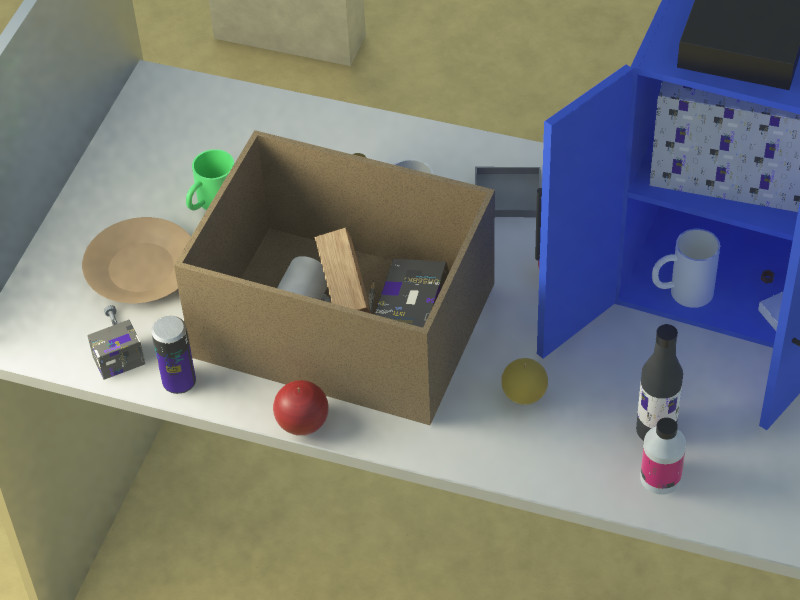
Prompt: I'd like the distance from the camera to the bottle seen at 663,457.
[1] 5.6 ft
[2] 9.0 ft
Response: 2

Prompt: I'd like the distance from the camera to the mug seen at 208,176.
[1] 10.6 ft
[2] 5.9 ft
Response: 1

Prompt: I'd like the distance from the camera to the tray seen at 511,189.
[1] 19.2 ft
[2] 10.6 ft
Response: 2

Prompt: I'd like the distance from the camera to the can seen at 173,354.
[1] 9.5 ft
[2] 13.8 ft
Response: 1

